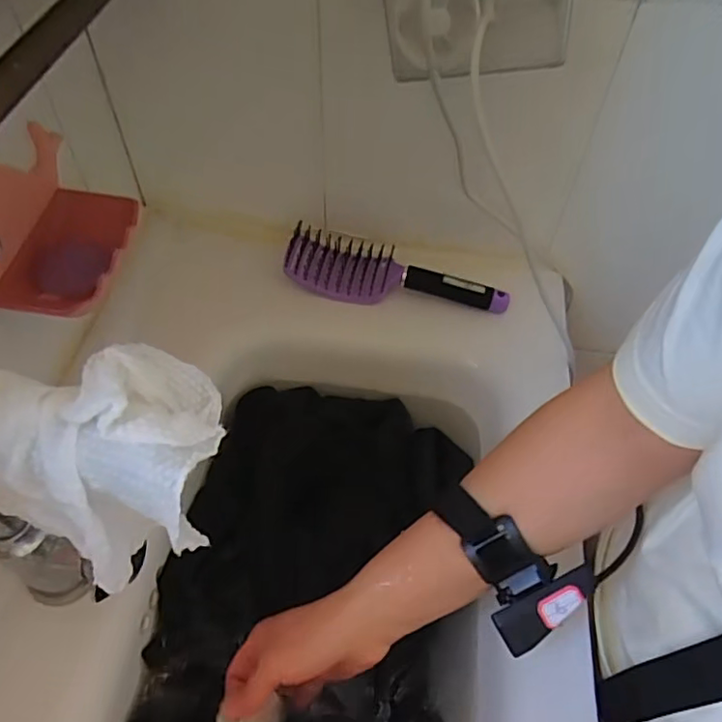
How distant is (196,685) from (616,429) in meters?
0.371

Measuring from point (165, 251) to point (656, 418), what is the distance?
563 millimetres

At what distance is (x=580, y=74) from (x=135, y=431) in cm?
47.3

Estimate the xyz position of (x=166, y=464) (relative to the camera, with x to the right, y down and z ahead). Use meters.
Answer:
(-0.076, 0.041, 0.230)

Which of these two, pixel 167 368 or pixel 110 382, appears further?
pixel 167 368

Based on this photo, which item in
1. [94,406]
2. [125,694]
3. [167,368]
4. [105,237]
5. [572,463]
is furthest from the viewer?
[105,237]

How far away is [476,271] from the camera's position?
0.681 meters

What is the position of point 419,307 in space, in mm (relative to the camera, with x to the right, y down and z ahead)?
(63, -55, 632)

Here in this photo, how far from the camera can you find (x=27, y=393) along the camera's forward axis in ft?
0.800

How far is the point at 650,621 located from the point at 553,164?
0.421 metres

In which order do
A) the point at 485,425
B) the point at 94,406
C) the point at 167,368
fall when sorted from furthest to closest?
the point at 485,425, the point at 167,368, the point at 94,406

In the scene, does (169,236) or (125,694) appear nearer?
(125,694)

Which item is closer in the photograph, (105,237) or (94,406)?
(94,406)

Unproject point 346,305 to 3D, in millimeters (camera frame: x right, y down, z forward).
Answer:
(-15, -57, 635)

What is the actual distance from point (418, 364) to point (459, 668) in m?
0.294

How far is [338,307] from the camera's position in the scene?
2.081ft

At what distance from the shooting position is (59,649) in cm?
43.3

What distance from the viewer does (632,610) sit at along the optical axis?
1.311 feet

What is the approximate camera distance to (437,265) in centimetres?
67.9

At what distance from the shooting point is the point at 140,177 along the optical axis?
665mm

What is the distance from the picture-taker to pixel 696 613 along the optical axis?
347 millimetres

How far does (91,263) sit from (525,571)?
1.307 feet

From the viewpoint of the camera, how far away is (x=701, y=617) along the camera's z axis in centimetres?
34.4
